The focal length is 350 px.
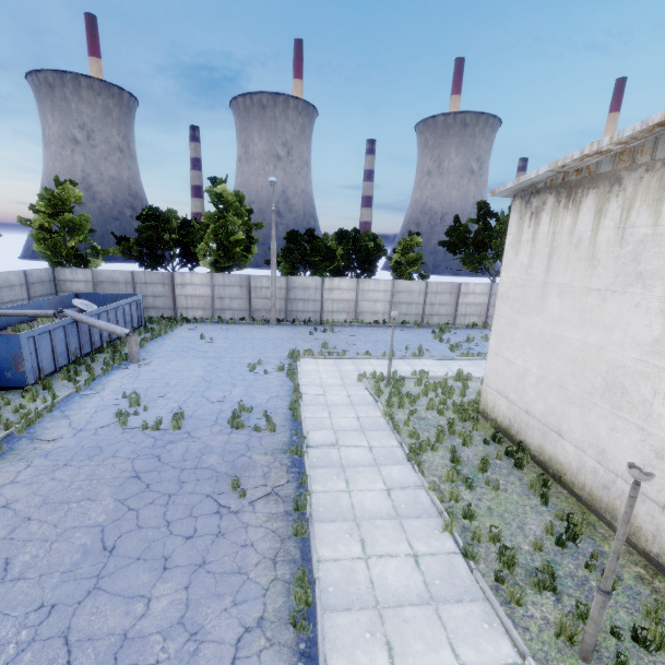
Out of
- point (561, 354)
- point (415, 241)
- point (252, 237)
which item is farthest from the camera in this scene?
point (415, 241)

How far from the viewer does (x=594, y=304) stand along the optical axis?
866 centimetres

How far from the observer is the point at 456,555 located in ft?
23.4

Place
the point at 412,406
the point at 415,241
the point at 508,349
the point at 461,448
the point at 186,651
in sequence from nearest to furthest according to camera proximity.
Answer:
1. the point at 186,651
2. the point at 461,448
3. the point at 508,349
4. the point at 412,406
5. the point at 415,241

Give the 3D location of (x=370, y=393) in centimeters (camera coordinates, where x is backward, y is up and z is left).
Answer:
(-1482, -260, -160)

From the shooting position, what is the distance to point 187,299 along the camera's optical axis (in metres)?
27.3

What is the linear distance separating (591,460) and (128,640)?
1017cm

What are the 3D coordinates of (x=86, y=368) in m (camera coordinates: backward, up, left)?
(-15.76, -1.66, 11.27)

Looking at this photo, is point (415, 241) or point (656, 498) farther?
point (415, 241)

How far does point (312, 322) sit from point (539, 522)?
22389 millimetres

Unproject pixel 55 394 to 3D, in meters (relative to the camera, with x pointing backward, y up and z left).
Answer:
(-12.81, -2.33, 10.36)

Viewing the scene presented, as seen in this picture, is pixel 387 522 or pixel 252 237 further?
pixel 252 237

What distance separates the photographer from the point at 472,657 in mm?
5301

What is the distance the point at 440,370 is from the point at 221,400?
1123 centimetres

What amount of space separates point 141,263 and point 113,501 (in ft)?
91.2

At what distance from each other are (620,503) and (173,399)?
45.7 feet

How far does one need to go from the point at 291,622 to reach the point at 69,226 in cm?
3194

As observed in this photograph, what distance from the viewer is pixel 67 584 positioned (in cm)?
602

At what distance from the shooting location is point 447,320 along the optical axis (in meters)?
30.5

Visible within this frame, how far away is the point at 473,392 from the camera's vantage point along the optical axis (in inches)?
621

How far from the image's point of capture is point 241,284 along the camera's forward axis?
27.6 meters

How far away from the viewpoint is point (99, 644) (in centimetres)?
515
